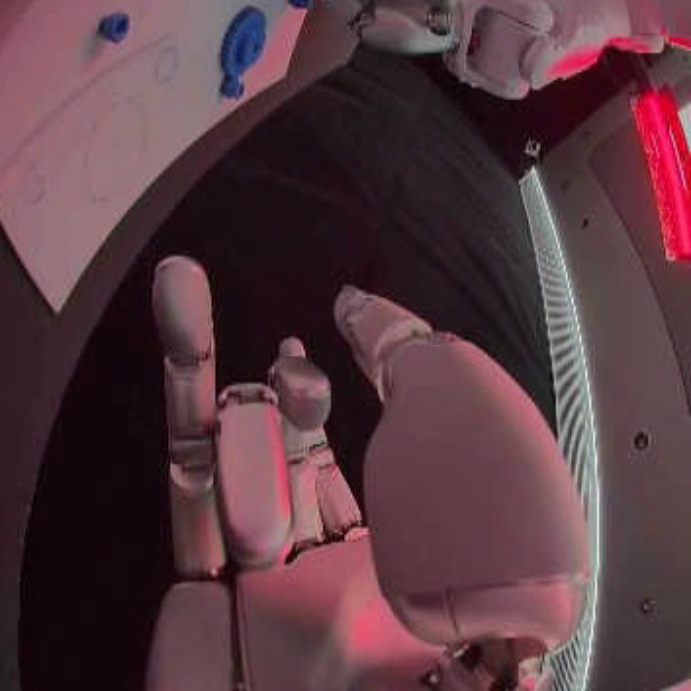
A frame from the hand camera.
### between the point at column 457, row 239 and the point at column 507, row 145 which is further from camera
the point at column 507, row 145

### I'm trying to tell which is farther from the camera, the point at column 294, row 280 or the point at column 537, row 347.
the point at column 537, row 347

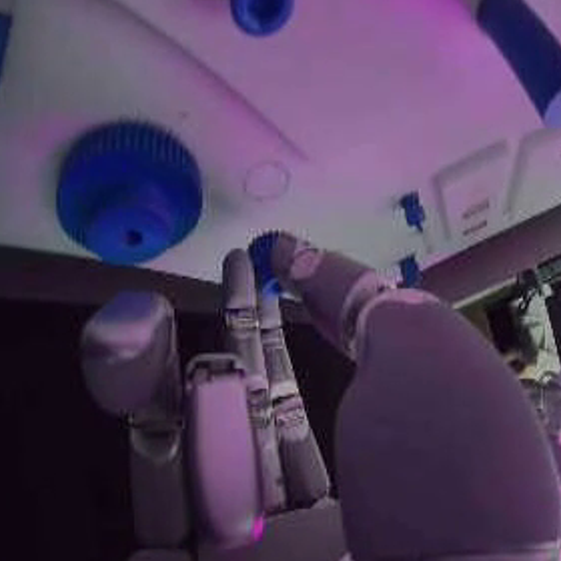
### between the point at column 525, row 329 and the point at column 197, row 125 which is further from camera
the point at column 525, row 329

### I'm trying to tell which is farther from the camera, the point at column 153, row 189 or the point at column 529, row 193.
the point at column 529, row 193

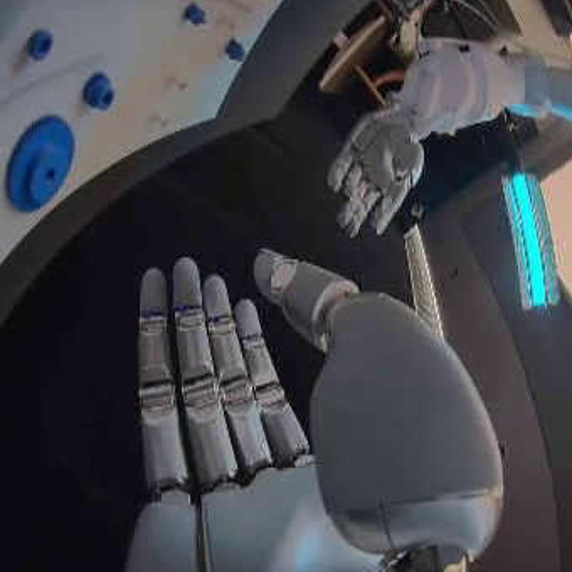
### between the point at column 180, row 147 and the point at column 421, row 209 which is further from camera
the point at column 421, row 209

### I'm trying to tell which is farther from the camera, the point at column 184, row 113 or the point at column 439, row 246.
the point at column 439, row 246

